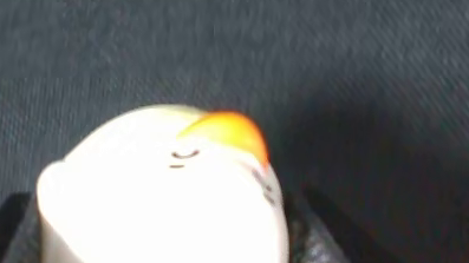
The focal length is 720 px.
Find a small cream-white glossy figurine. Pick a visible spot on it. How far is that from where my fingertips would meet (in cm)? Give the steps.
Where the fingertips would meet: pixel (155, 239), depth ~ 12.0 cm
Small cream-white glossy figurine: pixel (165, 232), depth ~ 10.2 cm
Forward = object depth - fingertip depth = 10.2 - 12.0 = -1.8 cm
Right of the fingertips ~ 0.1 cm
Down from the fingertips ~ -0.5 cm
Total distance = sqrt(forward**2 + right**2 + down**2) = sqrt((-1.8)**2 + 0.1**2 + (-0.5)**2) = 1.9 cm
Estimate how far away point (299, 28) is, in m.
0.213
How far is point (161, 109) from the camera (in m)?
0.119
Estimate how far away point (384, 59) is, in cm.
21.6
